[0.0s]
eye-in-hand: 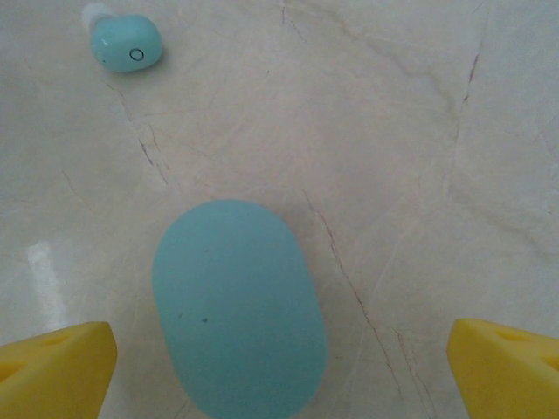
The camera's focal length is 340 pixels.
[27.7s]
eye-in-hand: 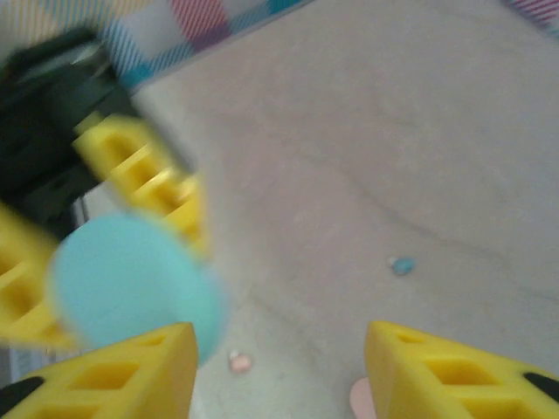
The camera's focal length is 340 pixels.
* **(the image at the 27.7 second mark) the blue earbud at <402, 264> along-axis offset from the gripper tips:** 24 centimeters
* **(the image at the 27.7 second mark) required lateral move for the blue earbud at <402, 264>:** right
